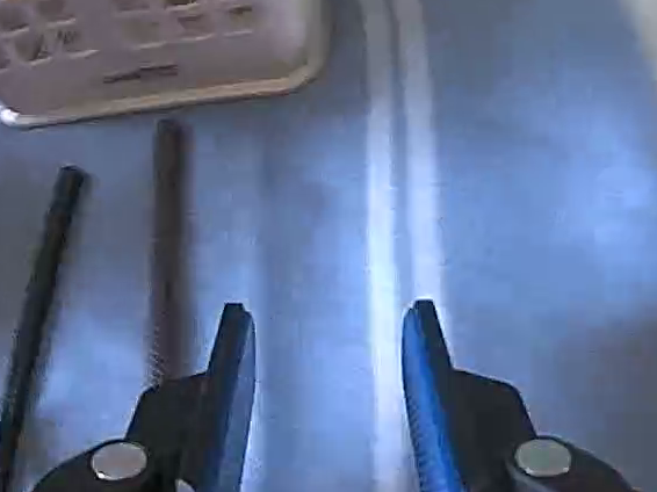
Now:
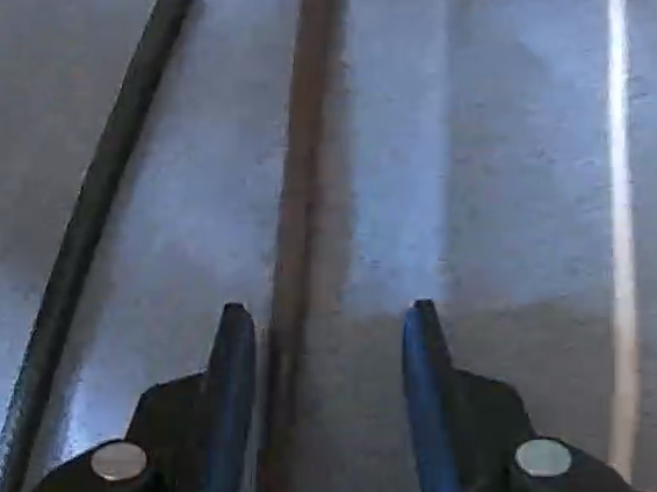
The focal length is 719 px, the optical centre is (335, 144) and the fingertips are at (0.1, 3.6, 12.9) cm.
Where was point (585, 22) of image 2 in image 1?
[358, 154]
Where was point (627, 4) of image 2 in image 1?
[389, 134]
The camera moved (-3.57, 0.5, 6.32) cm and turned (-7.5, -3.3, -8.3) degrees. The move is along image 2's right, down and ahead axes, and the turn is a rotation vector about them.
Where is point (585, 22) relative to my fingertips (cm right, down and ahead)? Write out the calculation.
In image 1: (358, 154)
Lens distortion: too large to triangulate
Estimated depth ≈ 16.0 cm
Right of the camera ≈ 5.9 cm
Down from the camera ≈ -2.9 cm
From the fingertips = (right, down, depth) - fingertips = (5.9, -2.9, 16.0) - (0.1, 3.6, 12.9) = (5.8, -6.5, 3.1) cm
Between the fingers? no
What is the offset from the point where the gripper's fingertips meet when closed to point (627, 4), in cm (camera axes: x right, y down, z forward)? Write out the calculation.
In image 1: (389, 134)
Lens distortion: too large to triangulate
Estimated depth ≈ 15.8 cm
Right of the camera ≈ 6.9 cm
Down from the camera ≈ -3.3 cm
From the fingertips = (right, down, depth) - fingertips = (6.9, -3.3, 15.8) - (0.1, 3.6, 12.9) = (6.8, -6.9, 2.9) cm
Between the fingers? no
